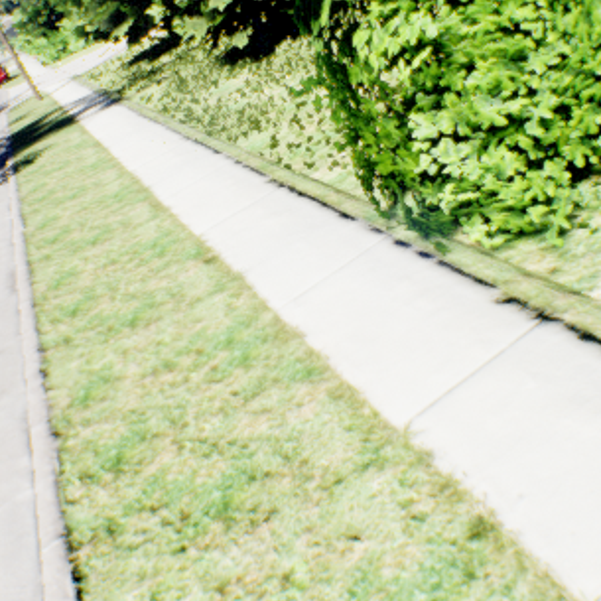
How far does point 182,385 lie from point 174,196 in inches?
166

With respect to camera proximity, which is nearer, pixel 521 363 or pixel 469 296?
pixel 521 363

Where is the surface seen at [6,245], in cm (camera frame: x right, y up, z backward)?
(-476, 95, -1012)

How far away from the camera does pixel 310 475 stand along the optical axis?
12.4 ft

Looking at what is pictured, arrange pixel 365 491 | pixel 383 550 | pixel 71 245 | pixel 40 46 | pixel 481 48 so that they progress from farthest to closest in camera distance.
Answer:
1. pixel 40 46
2. pixel 71 245
3. pixel 481 48
4. pixel 365 491
5. pixel 383 550

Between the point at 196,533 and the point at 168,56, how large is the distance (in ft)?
68.4

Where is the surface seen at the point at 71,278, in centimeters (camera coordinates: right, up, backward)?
(-272, 31, -751)

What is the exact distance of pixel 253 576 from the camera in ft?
11.2

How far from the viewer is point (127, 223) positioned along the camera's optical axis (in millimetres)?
8319

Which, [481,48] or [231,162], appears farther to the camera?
[231,162]

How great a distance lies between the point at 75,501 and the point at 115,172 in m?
7.46

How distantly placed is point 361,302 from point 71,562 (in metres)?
2.48

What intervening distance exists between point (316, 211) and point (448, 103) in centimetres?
271

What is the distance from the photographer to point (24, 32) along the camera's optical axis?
140 ft

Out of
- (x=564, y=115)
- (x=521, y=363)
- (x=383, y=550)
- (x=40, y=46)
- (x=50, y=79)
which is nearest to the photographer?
(x=383, y=550)

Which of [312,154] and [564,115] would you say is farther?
[312,154]

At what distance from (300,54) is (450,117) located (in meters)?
9.82

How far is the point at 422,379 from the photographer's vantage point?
4.00 meters

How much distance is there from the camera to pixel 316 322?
16.0ft

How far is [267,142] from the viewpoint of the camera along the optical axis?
8.88m

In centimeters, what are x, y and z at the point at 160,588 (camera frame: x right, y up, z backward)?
(-73, -143, -360)

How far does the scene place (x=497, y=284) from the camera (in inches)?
173

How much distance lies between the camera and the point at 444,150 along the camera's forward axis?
411 cm
